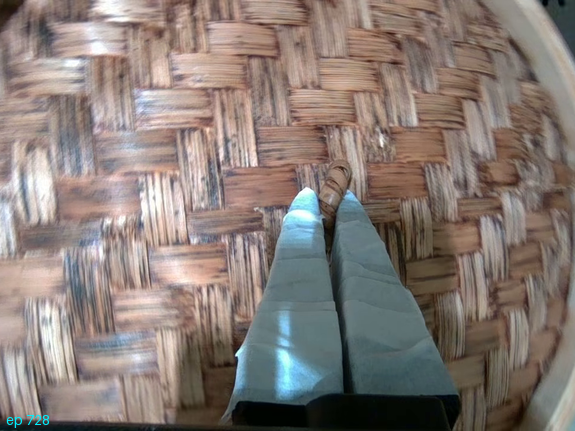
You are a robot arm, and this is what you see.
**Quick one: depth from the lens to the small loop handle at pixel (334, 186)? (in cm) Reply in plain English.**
From the lens, the small loop handle at pixel (334, 186) is about 14.6 cm away.

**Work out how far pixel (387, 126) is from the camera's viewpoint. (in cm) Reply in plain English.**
The distance between the lens and pixel (387, 126) is 16.2 cm.

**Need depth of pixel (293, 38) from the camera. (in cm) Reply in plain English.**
The z-distance from the camera to pixel (293, 38) is 15.5 cm.

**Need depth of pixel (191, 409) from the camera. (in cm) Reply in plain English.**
Pixel (191, 409) lies at roughly 13.8 cm from the camera.

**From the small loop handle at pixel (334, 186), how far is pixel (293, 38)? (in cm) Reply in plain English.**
The estimated distance from pixel (293, 38) to the small loop handle at pixel (334, 186) is 6.2 cm.

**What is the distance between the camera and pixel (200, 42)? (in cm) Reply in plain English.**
As far as I can tell, pixel (200, 42) is 14.8 cm from the camera.

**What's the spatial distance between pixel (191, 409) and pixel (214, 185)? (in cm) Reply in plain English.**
In the real scene, pixel (191, 409) and pixel (214, 185) are separated by 8.2 cm, point to point.

